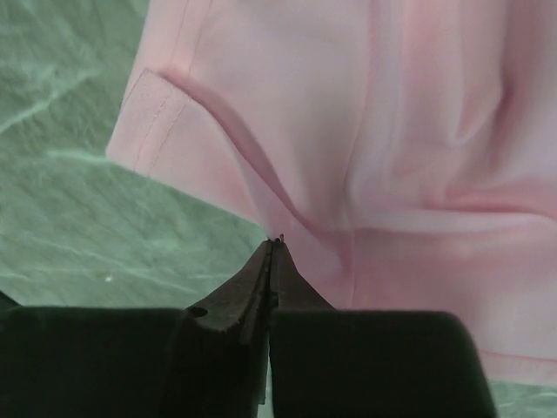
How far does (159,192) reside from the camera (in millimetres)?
160

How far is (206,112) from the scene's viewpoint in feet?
0.44

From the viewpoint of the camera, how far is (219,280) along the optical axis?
19.9 centimetres

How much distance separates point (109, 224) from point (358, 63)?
0.461 feet

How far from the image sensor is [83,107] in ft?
0.44

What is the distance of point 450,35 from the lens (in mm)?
113

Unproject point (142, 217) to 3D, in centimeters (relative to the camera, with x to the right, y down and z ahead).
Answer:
(-7.1, 0.5, 17.0)

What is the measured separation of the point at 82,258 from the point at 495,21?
218 mm

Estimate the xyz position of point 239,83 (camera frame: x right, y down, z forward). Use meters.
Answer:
(-0.017, -0.046, 0.127)

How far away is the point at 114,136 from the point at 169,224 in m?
0.05

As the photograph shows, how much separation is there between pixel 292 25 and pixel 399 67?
40mm

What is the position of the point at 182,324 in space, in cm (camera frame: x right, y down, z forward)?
(-1.0, 1.2, 3.4)

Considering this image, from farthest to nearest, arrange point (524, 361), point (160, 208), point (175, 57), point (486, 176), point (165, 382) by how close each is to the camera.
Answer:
point (524, 361)
point (160, 208)
point (486, 176)
point (175, 57)
point (165, 382)

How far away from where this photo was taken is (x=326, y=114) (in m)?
0.13

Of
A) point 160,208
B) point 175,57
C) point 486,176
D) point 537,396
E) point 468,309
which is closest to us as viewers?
point 175,57

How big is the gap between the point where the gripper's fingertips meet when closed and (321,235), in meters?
0.03

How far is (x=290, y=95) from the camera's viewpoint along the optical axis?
5.06 inches

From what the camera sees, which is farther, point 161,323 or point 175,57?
point 175,57

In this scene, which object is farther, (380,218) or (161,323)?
(380,218)

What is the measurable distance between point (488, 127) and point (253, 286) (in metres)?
0.11

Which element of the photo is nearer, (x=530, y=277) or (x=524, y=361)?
(x=530, y=277)

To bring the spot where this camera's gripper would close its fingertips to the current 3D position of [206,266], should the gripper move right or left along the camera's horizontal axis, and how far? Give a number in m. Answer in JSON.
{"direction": "left", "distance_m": 0.038}

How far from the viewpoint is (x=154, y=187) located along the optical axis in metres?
0.16

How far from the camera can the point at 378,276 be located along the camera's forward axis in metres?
0.18

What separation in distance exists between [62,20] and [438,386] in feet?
0.49

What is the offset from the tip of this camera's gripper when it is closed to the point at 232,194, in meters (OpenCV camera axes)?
(-0.018, -0.024, 0.004)

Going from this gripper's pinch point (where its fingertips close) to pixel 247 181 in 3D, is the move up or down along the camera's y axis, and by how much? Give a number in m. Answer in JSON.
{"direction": "up", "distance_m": 0.030}
